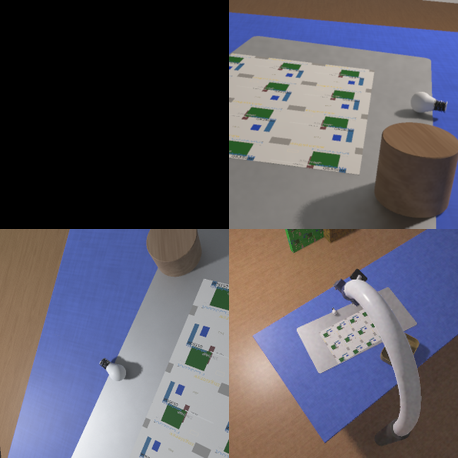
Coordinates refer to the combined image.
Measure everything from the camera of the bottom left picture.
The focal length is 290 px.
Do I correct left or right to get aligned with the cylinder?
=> Right
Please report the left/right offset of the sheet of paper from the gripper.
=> 145 millimetres to the right
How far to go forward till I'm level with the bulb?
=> Roughly 296 millimetres
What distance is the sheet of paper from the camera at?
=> Roughly 369 millimetres
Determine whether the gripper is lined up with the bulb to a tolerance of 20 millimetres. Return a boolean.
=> False
